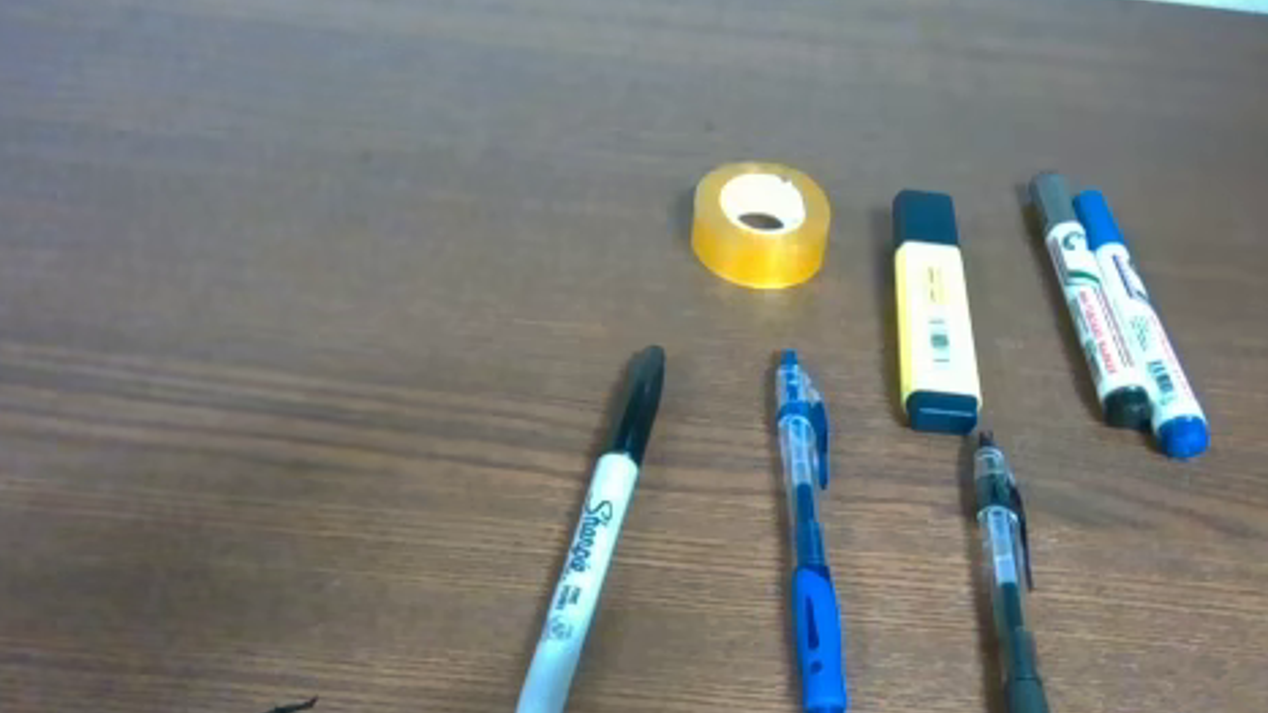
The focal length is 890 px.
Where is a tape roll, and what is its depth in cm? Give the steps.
Position in the image: (763, 213)
Endpoints: (695, 225), (828, 225)
Size in pixels = 828 - 695 = 133 px
Actual size ≈ 5.1 cm
Depth = focal length * actual size / size in pixels = 890 * 5.1 / 133 = 34.1 cm
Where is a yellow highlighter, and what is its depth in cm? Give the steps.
Position in the image: (937, 355)
Endpoints: (898, 315), (966, 310)
Size in pixels = sqrt((966 - 898)^2 + (315 - 310)^2) = 68 px
Actual size ≈ 2.4 cm
Depth = focal length * actual size / size in pixels = 890 * 2.4 / 68 = 31.4 cm
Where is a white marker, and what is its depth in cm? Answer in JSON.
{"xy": [619, 469], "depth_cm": 25.9}
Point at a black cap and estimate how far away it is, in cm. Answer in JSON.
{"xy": [640, 393], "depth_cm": 28.2}
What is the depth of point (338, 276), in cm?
31.9
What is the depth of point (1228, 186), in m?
0.419
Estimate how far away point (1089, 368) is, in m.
0.313
